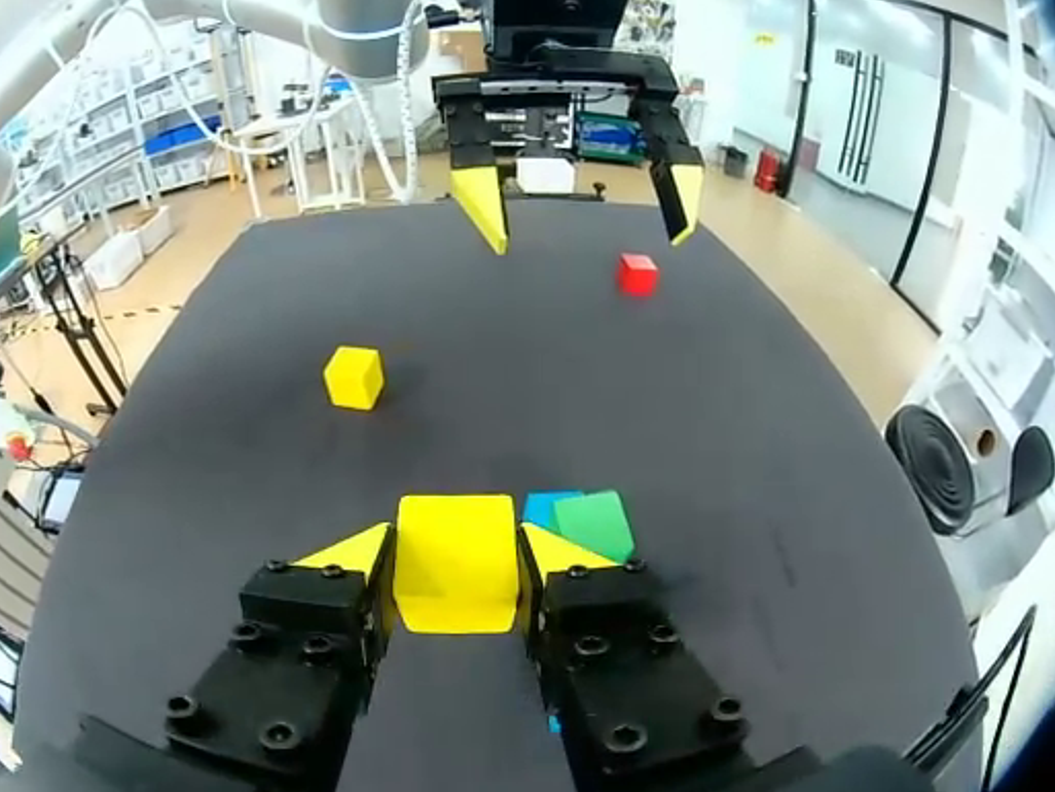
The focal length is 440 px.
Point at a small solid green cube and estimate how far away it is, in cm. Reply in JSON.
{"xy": [593, 521], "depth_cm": 16.8}
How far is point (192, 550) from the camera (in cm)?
20.8
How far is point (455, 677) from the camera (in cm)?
16.7
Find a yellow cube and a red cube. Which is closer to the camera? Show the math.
Yellow cube: pixel (356, 377), depth ≈ 28.0 cm
Red cube: pixel (638, 272), depth ≈ 38.8 cm
Depths: 28.0 < 38.8
Answer: yellow cube
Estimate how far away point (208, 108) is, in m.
3.008
